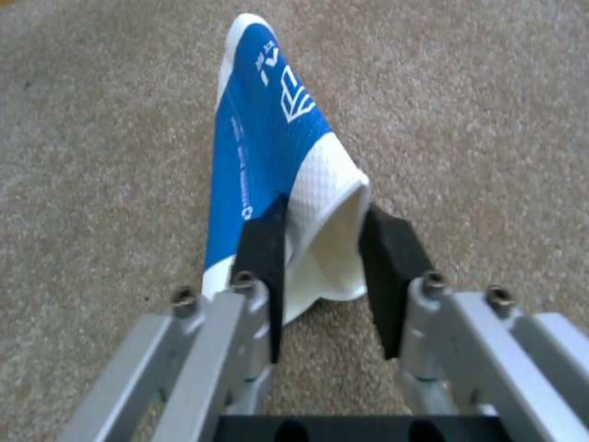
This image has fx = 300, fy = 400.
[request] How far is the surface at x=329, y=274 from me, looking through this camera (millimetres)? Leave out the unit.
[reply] 138
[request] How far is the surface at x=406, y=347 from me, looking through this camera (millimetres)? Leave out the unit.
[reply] 85
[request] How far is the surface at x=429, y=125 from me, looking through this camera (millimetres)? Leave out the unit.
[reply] 198
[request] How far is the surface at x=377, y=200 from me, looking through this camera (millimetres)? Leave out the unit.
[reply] 177
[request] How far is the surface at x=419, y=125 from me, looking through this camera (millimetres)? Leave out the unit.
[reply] 199
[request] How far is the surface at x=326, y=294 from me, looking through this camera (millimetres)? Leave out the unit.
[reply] 141
